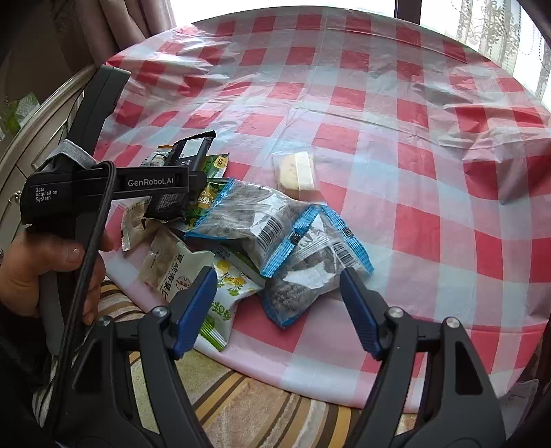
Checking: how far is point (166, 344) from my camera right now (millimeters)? Depth: 56 millimeters.
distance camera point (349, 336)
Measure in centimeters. Somewhere near 13.9 centimeters.
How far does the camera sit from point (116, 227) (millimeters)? 219 millimeters.
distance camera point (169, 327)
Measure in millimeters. Point (169, 327) sits about 64 millimeters away.
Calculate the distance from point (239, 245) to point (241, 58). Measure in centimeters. It's about 44.7 centimeters.
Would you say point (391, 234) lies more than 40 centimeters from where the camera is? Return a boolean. false
